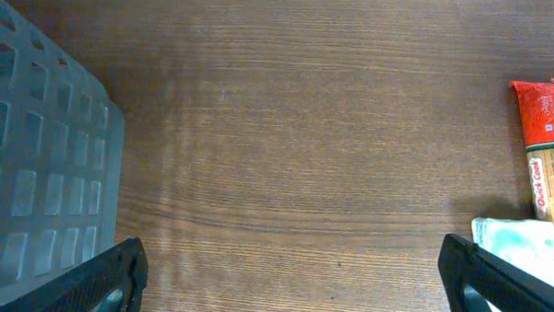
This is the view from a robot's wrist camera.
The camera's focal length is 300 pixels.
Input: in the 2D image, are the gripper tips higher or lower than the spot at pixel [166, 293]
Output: Higher.
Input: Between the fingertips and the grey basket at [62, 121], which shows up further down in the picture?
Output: The fingertips.
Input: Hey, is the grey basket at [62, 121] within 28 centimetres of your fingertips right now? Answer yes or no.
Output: Yes.
